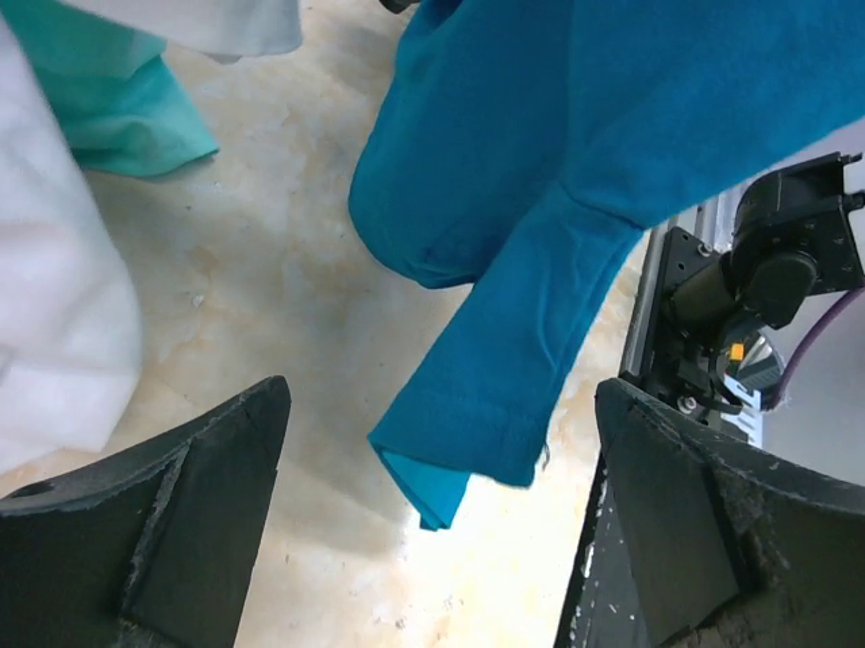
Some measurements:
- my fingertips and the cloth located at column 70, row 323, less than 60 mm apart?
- No
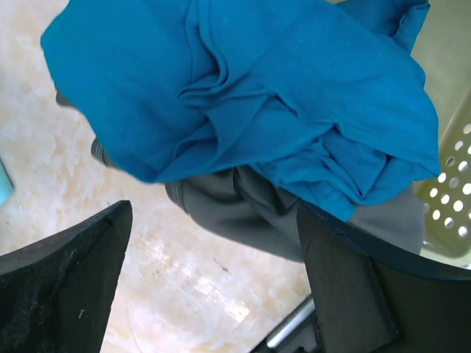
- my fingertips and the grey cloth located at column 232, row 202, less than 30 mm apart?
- No
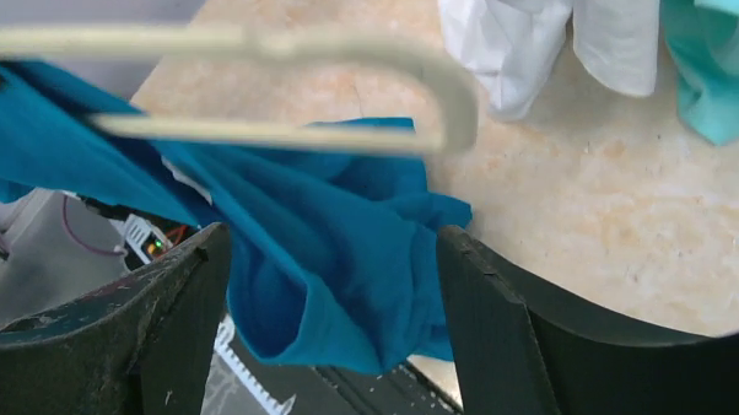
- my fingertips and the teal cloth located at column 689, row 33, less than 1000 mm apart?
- Yes
